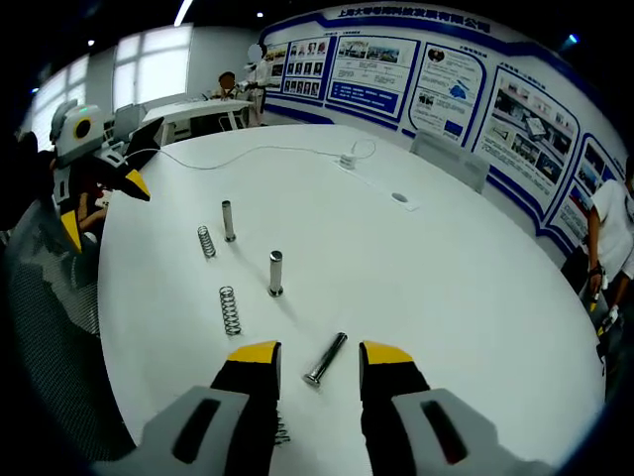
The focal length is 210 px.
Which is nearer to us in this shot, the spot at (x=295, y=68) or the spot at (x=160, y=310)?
spot at (x=160, y=310)
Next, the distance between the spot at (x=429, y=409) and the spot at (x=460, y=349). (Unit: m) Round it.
0.22
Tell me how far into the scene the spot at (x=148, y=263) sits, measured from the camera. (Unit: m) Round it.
0.21
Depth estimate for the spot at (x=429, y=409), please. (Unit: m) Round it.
0.05
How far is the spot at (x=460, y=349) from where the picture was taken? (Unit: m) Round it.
0.19
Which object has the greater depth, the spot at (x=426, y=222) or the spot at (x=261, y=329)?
spot at (x=426, y=222)
